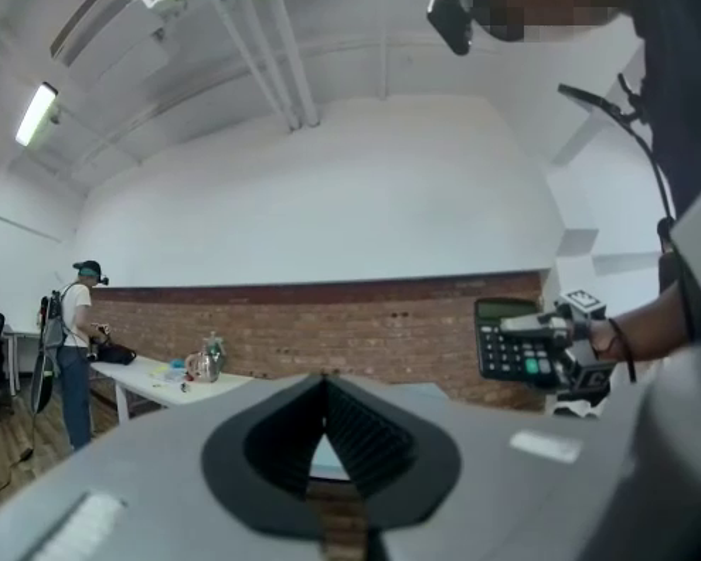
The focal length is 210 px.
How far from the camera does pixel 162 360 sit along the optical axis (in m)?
1.373

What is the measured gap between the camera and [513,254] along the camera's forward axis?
1256 mm

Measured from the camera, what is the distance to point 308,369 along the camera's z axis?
4.361 feet

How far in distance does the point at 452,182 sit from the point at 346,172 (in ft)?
2.432

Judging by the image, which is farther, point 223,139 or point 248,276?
point 223,139

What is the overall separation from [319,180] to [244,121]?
1.141 metres

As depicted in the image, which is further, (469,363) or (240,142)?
(240,142)

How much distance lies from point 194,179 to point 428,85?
7.424 feet

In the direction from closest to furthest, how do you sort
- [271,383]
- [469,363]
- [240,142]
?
[271,383], [469,363], [240,142]

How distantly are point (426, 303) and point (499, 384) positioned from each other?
752 mm

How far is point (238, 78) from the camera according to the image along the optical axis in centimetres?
116.7

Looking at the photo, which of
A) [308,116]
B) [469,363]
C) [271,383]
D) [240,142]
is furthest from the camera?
[240,142]

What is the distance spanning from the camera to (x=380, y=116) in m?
1.492

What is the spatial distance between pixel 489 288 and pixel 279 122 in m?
2.117

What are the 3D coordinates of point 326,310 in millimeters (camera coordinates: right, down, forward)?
(-155, 200, 1392)

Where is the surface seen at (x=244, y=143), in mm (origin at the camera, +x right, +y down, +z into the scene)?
(-901, -1207, 1529)

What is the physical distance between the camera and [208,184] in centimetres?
147.5

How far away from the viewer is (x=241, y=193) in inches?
56.48

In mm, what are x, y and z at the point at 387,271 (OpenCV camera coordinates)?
(220, -54, 1281)

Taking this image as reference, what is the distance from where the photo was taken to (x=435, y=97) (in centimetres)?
151.2

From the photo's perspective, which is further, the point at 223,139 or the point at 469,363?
the point at 223,139

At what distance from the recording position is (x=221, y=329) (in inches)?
55.21

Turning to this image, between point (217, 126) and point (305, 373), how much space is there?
2.362 meters
